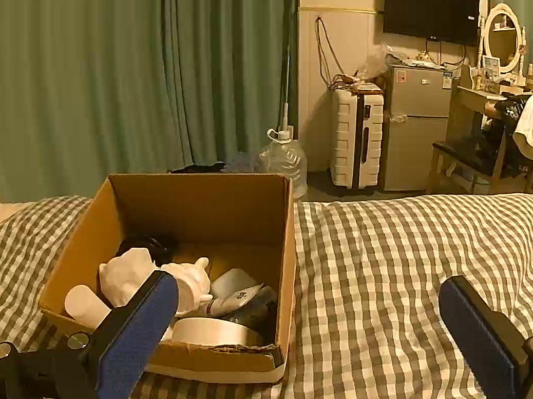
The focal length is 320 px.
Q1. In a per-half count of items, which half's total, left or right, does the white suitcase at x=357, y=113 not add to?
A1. left

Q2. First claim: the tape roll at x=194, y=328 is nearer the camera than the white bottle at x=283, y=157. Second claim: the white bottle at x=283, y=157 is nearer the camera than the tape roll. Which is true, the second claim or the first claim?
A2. the first claim

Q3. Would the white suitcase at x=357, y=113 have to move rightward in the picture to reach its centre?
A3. no

